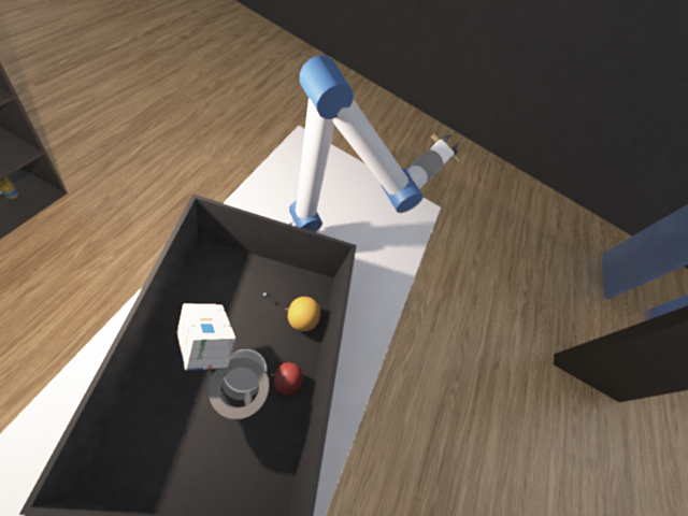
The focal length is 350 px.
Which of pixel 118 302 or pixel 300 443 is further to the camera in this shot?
pixel 118 302

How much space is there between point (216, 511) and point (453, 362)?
5.151 ft

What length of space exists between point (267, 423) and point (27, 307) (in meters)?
1.382

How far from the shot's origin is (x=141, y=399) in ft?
2.353

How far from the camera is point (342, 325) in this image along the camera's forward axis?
2.468ft

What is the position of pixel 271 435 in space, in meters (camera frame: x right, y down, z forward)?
(-0.155, 0.381, 0.755)

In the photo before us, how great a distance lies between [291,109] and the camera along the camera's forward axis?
8.751 ft

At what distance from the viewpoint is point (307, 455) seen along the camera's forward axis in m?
0.681

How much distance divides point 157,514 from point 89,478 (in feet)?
0.449

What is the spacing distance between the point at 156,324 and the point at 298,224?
40.4 cm

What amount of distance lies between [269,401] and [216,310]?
24.2 cm

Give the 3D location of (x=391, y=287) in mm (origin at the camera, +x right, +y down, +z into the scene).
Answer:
(143, 88, 1051)

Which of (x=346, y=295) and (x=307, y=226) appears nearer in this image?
(x=346, y=295)

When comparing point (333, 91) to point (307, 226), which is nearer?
point (333, 91)

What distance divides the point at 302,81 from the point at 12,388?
1.610 m

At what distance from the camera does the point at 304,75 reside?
1.948 ft

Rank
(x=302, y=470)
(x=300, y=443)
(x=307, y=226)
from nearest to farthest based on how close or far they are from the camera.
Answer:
(x=302, y=470) < (x=300, y=443) < (x=307, y=226)

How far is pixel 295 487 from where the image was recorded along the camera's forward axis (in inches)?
27.77

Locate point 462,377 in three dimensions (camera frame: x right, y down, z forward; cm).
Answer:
(65.6, 66.2, 194.8)

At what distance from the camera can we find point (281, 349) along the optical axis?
0.854 metres

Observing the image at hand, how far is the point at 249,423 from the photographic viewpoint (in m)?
0.755

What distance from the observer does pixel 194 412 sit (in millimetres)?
734

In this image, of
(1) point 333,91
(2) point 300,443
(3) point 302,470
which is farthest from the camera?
(2) point 300,443
